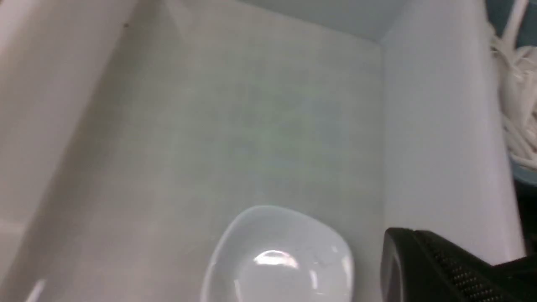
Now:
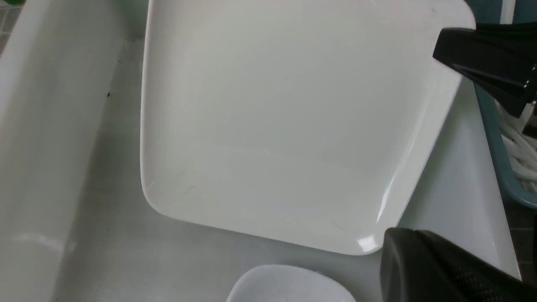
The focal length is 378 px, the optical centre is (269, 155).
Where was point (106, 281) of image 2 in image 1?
[103, 197]
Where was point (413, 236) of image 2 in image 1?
on the gripper
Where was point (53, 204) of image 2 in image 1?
[60, 106]
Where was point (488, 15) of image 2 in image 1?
[498, 12]
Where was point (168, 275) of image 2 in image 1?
[169, 201]
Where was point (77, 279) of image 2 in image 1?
[72, 191]
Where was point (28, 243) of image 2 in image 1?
[32, 136]
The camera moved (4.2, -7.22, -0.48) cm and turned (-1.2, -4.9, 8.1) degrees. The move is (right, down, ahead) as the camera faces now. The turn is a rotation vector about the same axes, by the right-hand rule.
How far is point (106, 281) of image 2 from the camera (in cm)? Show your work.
Match in image 1: (103, 197)
Lens distortion: small
Without the rotation = (103, 197) rotated by (1.2, 4.9, -8.1) degrees = (147, 208)
Shift in y = 208 - 281 = -73 px
Pixels from centre = 208 - 155 = 53 px
Depth = (focal length · move down - pixels from centre · move ahead) / shift = (378 · (-7.22) - 53 · (-0.48)) / (-73) = (-2729.16 - (-25.44)) / (-73) = -2703.72 / (-73) = 37.0 cm
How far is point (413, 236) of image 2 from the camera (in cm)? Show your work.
Match in image 1: it moves with the camera, so can't triangulate
Estimated depth ≈ 10.8 cm
